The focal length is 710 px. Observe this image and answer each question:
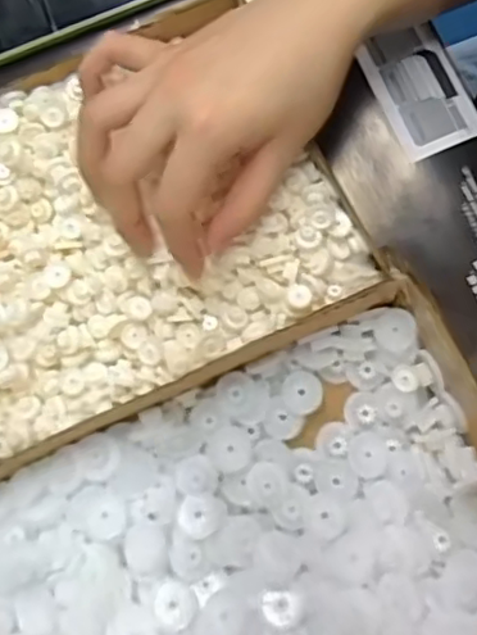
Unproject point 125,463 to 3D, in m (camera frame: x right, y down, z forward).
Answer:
(-0.053, 0.065, 0.372)

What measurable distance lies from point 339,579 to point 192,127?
215 mm

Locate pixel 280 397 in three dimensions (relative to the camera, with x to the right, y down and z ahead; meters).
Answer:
(0.022, 0.036, 0.376)

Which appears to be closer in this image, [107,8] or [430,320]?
[430,320]

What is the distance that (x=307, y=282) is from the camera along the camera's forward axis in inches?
14.02

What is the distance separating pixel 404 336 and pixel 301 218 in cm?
7.7

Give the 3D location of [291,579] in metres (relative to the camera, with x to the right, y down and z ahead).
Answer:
(0.026, 0.114, 0.366)

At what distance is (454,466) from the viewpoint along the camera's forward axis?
364 millimetres

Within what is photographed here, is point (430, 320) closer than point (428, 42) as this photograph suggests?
Yes

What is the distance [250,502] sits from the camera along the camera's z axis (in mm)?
373

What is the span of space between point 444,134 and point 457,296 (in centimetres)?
8.9

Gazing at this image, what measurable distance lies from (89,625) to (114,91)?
9.28 inches

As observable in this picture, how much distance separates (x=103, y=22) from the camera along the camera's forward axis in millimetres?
400

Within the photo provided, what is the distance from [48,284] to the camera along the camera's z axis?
1.208 feet

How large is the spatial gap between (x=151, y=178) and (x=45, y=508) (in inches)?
6.37

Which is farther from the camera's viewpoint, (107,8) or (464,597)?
(107,8)

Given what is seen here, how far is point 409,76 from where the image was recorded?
384 millimetres

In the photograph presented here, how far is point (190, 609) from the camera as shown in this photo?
1.189ft

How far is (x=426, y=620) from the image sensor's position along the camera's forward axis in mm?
353

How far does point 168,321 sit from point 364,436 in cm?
11.3

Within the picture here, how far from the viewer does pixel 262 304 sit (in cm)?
37.0
